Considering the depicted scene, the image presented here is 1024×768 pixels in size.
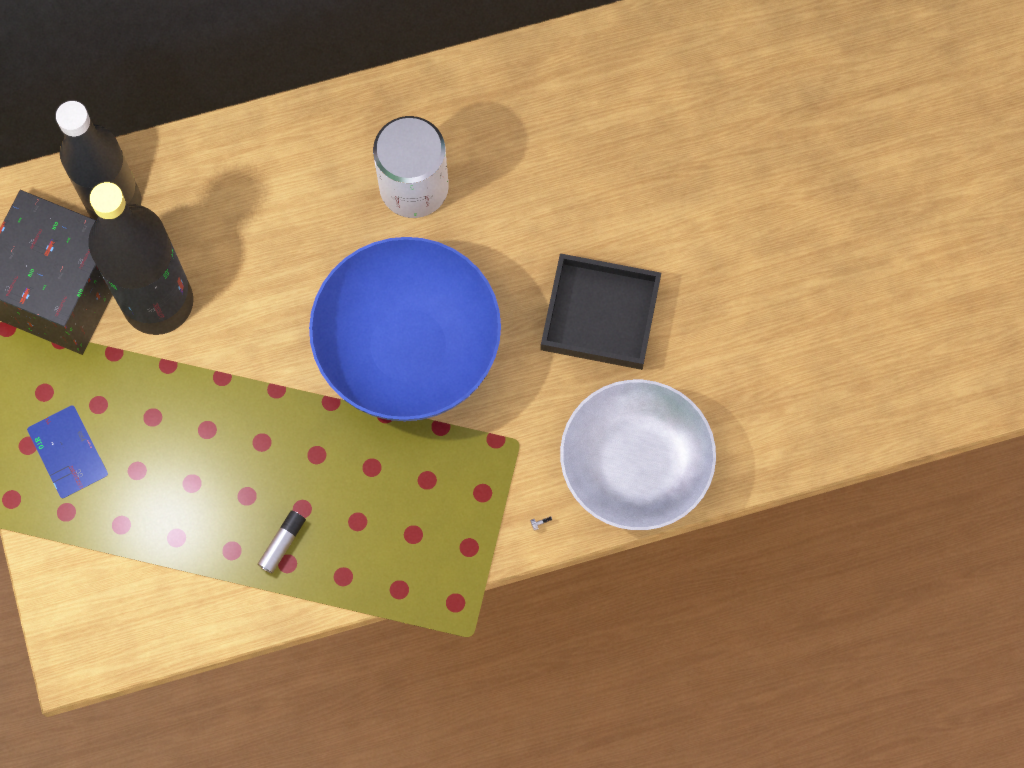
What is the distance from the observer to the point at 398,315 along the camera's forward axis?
92.94 inches

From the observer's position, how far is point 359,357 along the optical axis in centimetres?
234.5

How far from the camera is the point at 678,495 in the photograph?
2295 mm

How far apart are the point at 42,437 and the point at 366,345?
0.348 m

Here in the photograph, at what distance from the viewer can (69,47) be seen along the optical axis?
245.3 centimetres

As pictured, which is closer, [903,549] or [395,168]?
[395,168]

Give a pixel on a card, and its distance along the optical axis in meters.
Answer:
(67, 451), 2.323 meters

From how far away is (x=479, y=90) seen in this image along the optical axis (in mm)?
2436

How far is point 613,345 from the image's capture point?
235.1cm

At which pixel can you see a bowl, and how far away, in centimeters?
(638, 454), 231.6 centimeters

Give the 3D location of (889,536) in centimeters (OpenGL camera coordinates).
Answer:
(52.2, -21.1, -310.7)

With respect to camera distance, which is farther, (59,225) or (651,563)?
(651,563)

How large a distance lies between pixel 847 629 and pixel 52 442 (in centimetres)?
122.5

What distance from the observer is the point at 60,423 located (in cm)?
233.2

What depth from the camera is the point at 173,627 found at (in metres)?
2.273

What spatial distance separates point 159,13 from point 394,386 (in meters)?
0.491

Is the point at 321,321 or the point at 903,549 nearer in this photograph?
the point at 321,321

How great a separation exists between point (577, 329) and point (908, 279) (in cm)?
35.4

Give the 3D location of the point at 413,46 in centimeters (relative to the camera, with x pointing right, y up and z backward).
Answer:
(-11.8, 40.5, -269.9)
